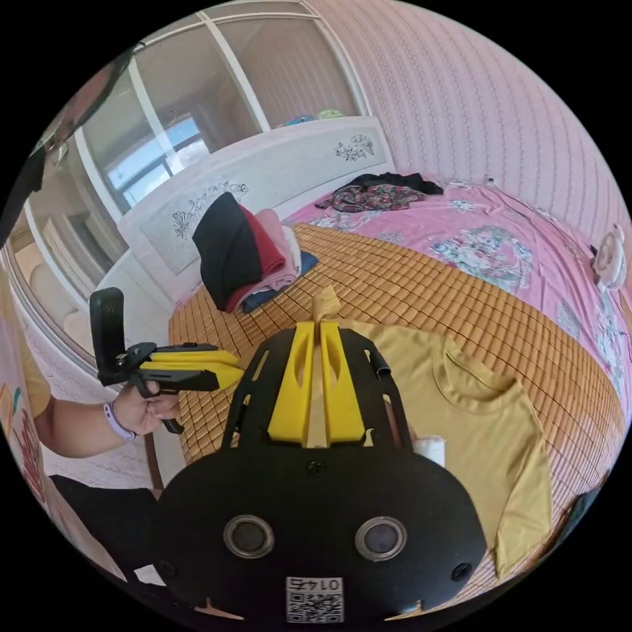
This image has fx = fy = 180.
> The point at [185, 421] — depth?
approximately 33.4 centimeters
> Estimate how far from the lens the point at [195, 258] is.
approximately 75.1 centimeters
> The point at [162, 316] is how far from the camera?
approximately 81.2 centimeters
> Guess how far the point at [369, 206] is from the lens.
approximately 70.0 centimeters
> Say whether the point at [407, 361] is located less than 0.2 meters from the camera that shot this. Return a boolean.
false
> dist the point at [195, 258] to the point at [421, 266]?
approximately 93.4 centimeters
